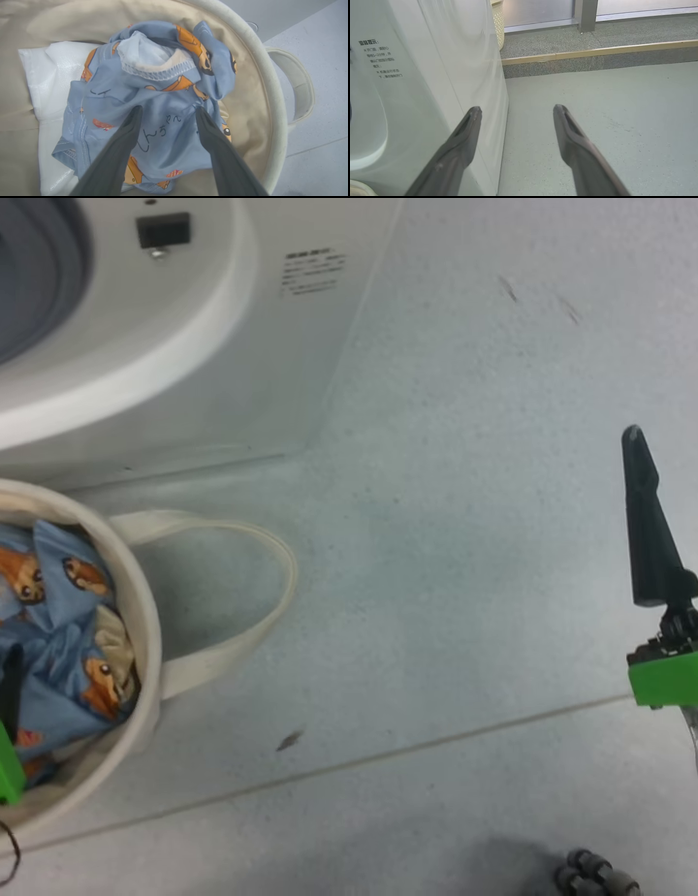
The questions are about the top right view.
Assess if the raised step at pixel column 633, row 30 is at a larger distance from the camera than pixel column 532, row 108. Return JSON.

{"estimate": true}

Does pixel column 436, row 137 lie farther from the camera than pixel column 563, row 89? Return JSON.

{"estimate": false}

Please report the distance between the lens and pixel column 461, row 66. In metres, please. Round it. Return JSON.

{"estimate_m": 0.32}

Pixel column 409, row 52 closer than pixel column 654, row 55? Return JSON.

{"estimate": true}

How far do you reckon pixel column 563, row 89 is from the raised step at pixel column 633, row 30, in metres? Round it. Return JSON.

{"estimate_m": 0.57}

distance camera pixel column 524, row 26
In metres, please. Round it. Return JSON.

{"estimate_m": 1.14}

